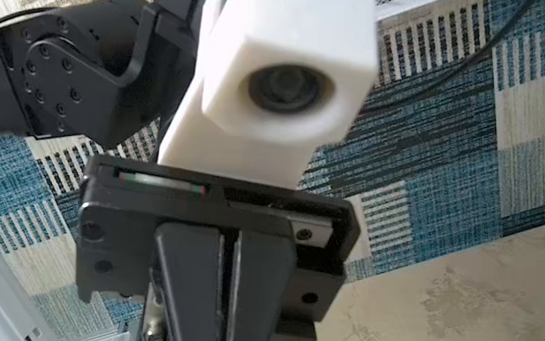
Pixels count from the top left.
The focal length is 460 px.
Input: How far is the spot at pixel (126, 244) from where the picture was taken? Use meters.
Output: roughly 0.153 m
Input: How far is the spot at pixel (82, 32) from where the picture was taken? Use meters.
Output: roughly 0.229 m
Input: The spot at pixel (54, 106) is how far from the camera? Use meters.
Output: roughly 0.238 m
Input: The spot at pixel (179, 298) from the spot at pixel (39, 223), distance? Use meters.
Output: roughly 0.678 m
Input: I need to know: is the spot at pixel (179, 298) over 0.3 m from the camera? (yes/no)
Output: no
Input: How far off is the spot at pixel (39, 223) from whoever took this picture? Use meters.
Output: roughly 0.706 m
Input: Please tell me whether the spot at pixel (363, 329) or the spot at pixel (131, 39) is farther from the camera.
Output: the spot at pixel (363, 329)
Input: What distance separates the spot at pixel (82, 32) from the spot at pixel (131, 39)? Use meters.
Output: roughly 0.027 m
